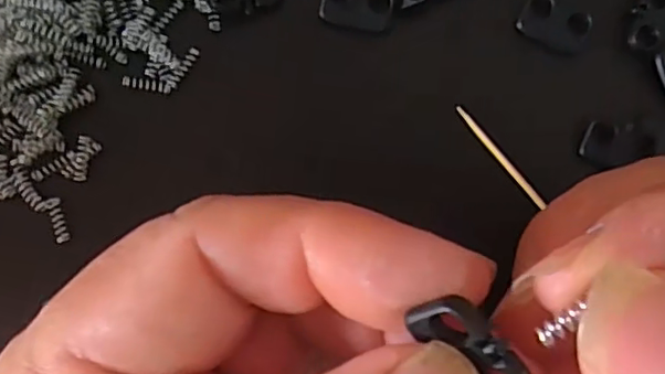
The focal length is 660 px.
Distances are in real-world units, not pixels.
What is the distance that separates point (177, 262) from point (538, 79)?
11.5 cm

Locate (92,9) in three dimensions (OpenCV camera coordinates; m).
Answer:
(-0.058, -0.043, 0.161)

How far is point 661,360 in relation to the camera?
75 mm

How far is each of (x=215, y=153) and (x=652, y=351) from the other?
11.8 centimetres

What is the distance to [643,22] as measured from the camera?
164 mm

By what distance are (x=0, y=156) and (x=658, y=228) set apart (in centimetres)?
14.4

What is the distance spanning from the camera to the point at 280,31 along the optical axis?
0.17 meters

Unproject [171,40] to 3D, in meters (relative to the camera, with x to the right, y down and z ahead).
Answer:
(-0.040, -0.036, 0.164)

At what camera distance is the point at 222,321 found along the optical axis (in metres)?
0.10

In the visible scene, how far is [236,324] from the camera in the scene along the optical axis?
0.322 ft

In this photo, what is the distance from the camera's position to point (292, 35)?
0.17 metres

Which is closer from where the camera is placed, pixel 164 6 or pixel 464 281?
pixel 464 281

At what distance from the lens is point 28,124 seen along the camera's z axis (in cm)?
15.9

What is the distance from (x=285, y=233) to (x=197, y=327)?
1.8 centimetres

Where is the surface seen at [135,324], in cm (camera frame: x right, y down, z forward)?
(-2.6, 1.9, 9.0)

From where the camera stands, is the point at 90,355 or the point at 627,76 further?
the point at 627,76

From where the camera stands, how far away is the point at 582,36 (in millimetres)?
164

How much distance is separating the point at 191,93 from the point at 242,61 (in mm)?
15

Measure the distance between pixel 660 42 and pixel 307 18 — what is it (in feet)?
0.29

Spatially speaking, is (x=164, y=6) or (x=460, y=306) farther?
(x=164, y=6)

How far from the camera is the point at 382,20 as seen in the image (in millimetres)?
165
